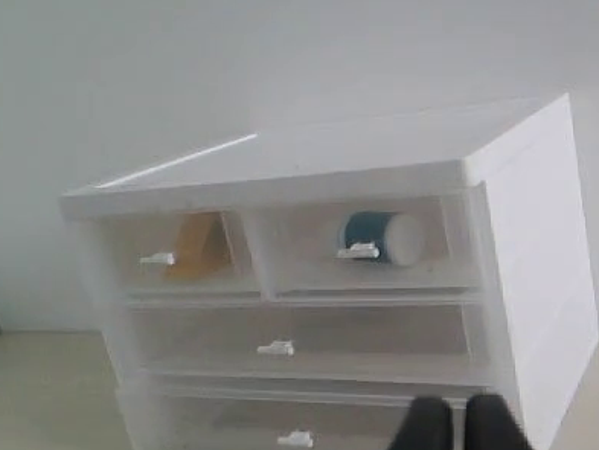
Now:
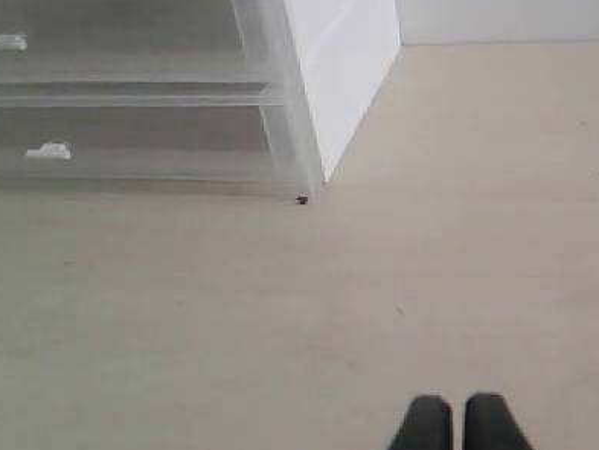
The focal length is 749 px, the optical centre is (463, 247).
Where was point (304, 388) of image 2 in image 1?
out of view
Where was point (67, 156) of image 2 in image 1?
[310, 444]
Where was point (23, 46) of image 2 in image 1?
[292, 352]
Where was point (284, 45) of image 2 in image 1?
[503, 353]
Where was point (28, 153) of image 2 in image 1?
[279, 440]
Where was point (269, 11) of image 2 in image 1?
[493, 326]
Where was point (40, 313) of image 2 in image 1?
out of view
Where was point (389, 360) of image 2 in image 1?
out of view
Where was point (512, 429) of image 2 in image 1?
on the gripper
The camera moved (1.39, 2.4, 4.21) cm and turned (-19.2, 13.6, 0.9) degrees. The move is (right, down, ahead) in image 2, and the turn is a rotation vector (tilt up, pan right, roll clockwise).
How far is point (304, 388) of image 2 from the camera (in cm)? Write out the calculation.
Match in image 1: out of view, so can't triangulate
Estimated depth ≈ 36.9 cm
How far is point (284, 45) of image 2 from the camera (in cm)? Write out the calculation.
Match in image 1: (503, 353)
Lens distortion: small
Corrected for the turn = (503, 353) rotated by (19.2, -13.6, -0.9) degrees = (321, 99)
Shift in y = 99 − 45 = 54 px
Pixels from centre = 99 − 247 = -148 px
Depth = (focal length × move down − pixels from centre × move ahead) / shift = (749 × 2.4 − (-148) × 4.21) / 54 = (1797.6 − (-623.08)) / 54 = 2420.68 / 54 = 44.8 cm
